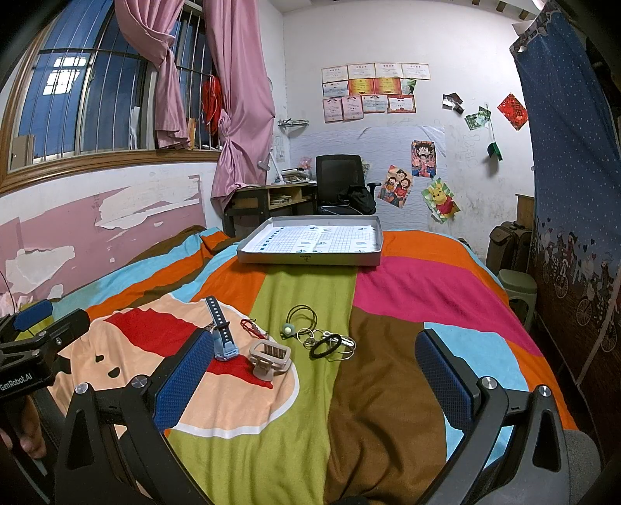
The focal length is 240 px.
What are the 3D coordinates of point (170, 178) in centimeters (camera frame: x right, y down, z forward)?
(-79.2, -46.8, 110.1)

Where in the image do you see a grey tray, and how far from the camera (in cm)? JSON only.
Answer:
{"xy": [310, 258], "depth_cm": 51.7}

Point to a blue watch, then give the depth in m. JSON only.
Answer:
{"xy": [221, 334], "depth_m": 0.334}

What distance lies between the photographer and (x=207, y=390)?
276mm

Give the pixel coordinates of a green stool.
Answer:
(518, 287)

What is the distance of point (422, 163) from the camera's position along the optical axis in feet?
6.51

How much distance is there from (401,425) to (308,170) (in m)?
2.37

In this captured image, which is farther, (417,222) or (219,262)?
(417,222)

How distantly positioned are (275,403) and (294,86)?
9.368 ft

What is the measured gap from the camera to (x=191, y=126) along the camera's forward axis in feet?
3.76

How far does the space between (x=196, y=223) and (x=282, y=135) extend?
149.5cm

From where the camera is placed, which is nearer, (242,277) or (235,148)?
(242,277)

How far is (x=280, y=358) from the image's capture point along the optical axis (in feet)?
1.11

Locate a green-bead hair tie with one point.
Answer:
[294,321]

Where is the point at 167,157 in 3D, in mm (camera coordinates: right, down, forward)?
(-802, -581, 1056)

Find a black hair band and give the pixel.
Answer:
(328, 343)

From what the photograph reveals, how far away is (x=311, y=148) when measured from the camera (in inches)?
91.65

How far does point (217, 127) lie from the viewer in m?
1.41

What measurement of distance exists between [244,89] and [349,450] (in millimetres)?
2066

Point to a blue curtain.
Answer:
[570, 175]

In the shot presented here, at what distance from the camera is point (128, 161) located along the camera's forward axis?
0.83 metres

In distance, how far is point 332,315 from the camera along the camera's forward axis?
0.45 meters

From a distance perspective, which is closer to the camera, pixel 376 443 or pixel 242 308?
pixel 376 443
